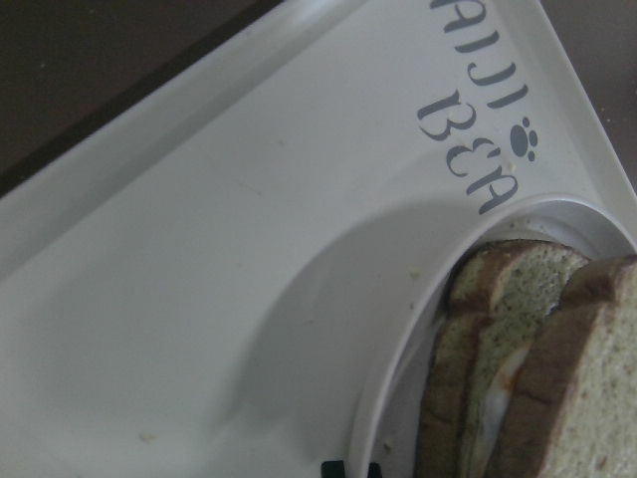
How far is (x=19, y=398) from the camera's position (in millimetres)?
125

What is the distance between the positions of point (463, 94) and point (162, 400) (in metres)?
0.167

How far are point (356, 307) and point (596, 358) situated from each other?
0.258 feet

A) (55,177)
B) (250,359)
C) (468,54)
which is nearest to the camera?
(55,177)

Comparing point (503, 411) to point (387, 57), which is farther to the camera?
point (387, 57)

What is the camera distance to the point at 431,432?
15.9cm

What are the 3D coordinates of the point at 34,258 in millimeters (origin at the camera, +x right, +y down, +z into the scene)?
(-78, 5, 127)

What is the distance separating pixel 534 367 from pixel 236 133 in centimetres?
12.1

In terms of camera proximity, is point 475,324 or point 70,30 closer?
point 70,30

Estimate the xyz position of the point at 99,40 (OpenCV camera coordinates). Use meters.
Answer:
(-0.064, -0.059, 0.134)

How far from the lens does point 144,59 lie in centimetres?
14.1

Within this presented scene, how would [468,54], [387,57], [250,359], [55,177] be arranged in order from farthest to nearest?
[468,54] > [387,57] > [250,359] > [55,177]

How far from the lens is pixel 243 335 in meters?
0.154

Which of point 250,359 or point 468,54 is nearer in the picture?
point 250,359

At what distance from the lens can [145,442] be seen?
13.9cm

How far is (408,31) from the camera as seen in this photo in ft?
0.605

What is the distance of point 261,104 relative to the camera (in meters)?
0.157

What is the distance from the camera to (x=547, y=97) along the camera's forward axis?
0.225 m

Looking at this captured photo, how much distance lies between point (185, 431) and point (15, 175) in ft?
0.294

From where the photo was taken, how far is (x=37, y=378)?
12.7 centimetres

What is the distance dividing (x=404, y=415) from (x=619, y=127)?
207 mm

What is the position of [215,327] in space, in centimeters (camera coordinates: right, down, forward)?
(-3.3, 2.8, 15.0)

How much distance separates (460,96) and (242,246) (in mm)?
115
